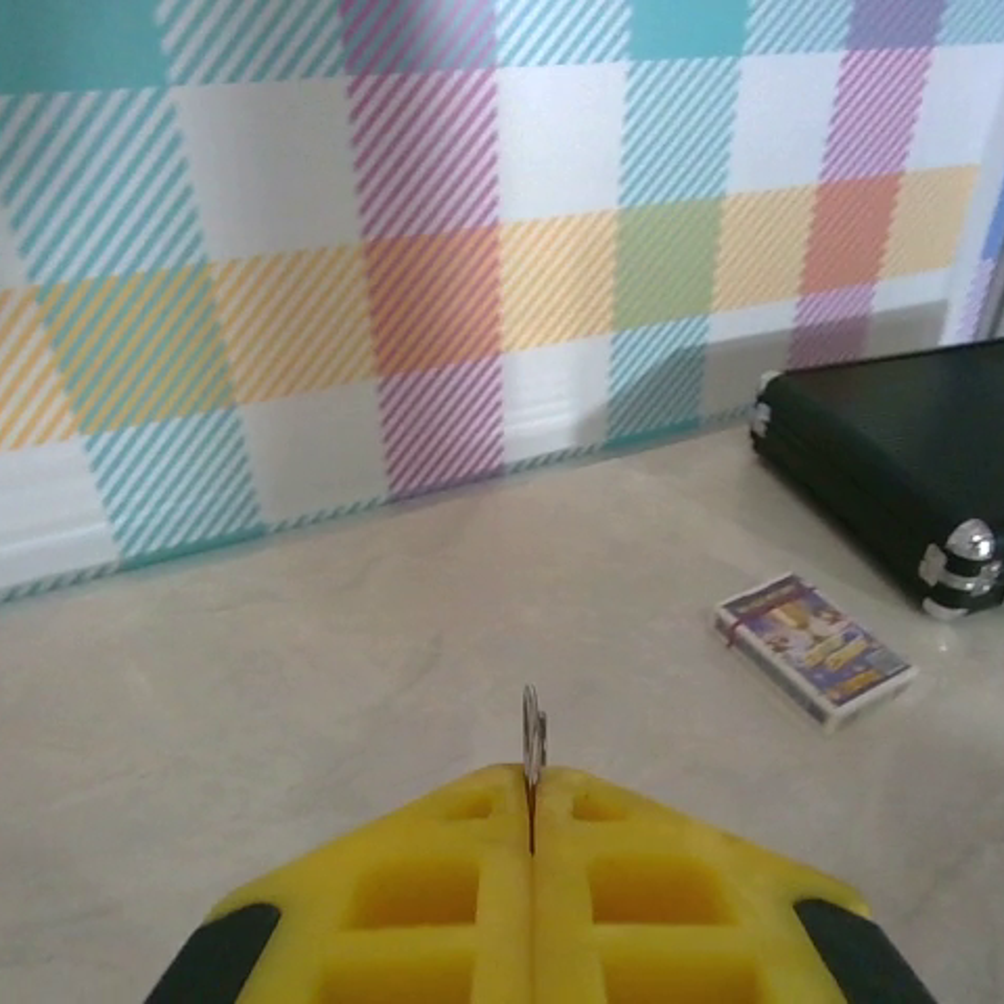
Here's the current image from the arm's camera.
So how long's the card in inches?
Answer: 3.4
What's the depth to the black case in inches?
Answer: 19.1
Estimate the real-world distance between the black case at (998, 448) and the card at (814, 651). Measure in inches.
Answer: 7.4
